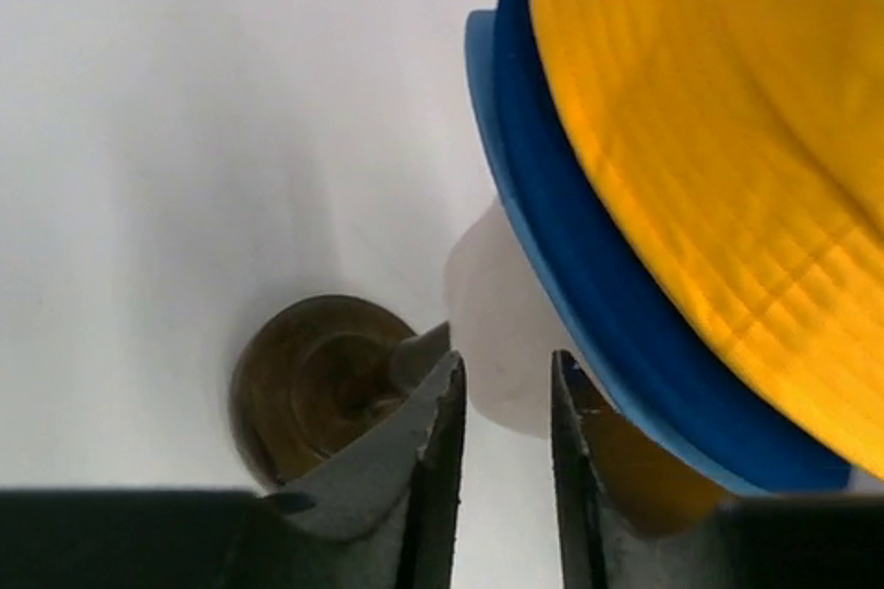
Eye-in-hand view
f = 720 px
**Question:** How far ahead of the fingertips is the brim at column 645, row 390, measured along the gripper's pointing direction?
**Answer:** 1.1 cm.

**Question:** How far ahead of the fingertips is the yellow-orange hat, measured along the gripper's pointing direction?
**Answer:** 6.8 cm.

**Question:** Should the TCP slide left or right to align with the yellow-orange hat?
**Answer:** Right.

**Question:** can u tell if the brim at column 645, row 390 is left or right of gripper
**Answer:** Right.

